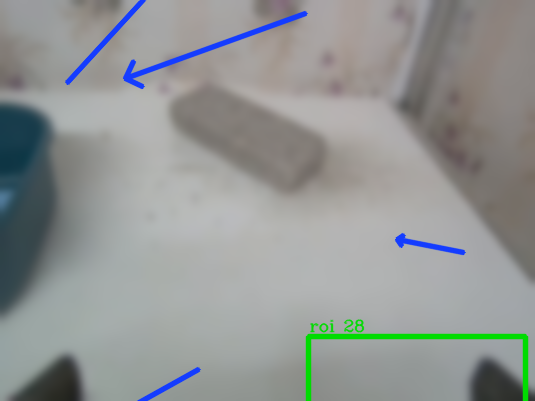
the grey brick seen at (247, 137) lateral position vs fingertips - left by 3.0 centimeters
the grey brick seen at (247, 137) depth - 35.2 centimeters
